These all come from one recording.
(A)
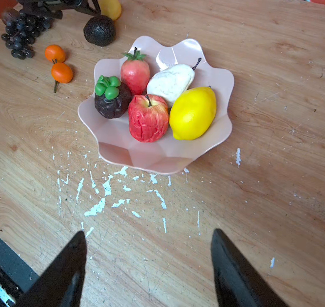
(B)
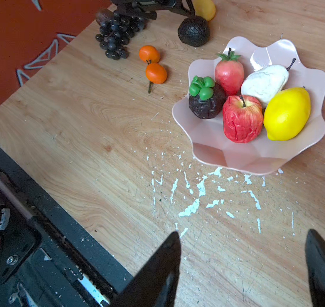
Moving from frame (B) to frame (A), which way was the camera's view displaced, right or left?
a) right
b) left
a) right
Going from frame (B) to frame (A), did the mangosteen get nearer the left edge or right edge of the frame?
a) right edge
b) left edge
b) left edge
